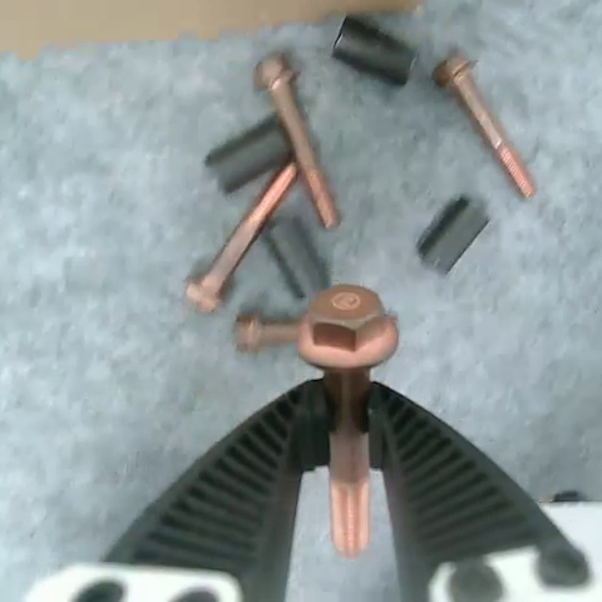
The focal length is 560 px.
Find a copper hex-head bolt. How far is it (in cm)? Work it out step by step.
Pixel: (274, 72)
Endpoints: (265, 57), (338, 211)
Size in the image = sqrt((338 - 265)^2 + (211 - 57)^2) = 170 px
True size ≈ 7.1 cm
Distance = focal length * true size / size in the image = 560 * 7.1 / 170 = 23.4 cm
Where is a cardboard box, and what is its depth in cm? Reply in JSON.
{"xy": [11, 25], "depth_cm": 22.6}
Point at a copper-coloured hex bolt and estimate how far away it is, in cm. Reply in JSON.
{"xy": [346, 335], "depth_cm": 12.1}
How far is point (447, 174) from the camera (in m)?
0.271
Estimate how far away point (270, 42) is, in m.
0.248
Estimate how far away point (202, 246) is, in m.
0.250
